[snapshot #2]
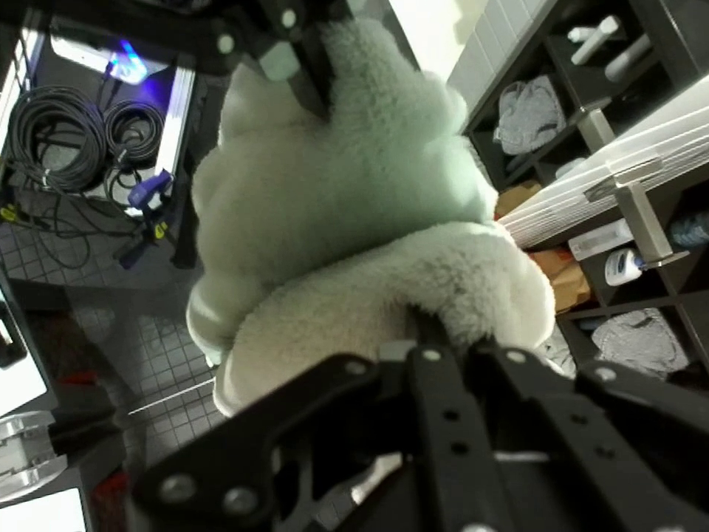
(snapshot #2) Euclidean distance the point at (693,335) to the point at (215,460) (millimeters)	1261
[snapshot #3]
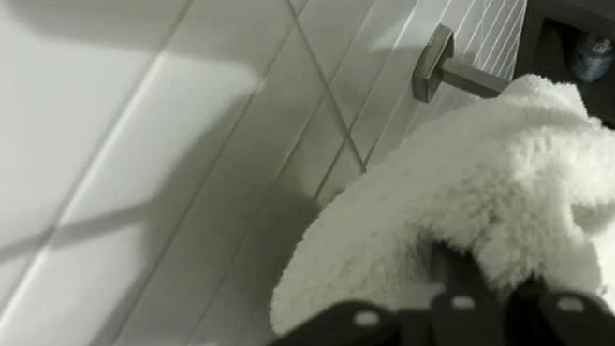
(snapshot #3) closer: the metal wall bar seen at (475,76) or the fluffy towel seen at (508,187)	fluffy towel
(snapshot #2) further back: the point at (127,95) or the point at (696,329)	point at (696,329)
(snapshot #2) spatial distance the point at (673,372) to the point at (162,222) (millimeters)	1161
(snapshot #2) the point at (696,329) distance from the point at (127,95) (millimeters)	1167
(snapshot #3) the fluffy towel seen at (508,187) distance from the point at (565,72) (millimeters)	1084
